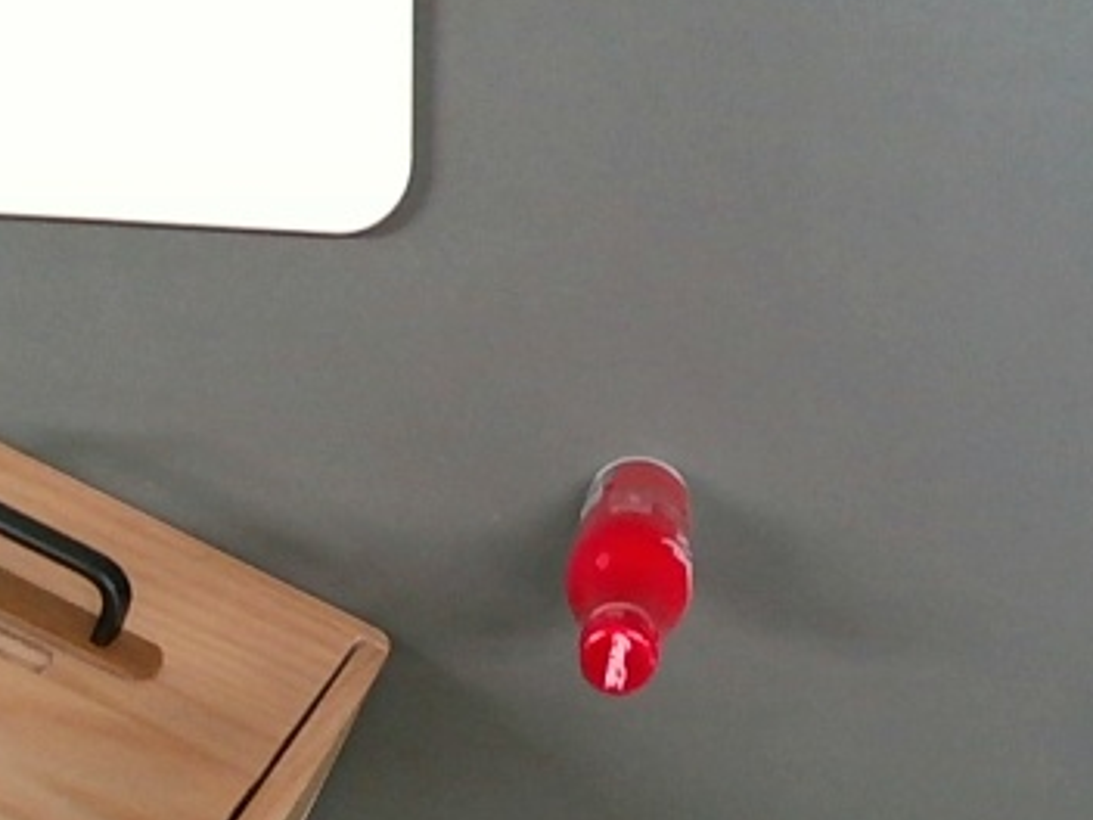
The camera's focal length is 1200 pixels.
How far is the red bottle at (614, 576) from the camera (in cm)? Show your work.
Actual size ≈ 4.9 cm
Edges: (566, 576), (690, 576)
Apparent size = 690 − 566 = 124 px
Distance = focal length × actual size / apparent size = 1200 × 4.9 / 124 = 47.4 cm
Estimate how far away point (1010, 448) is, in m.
0.585
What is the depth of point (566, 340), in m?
0.575
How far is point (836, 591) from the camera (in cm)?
60.6
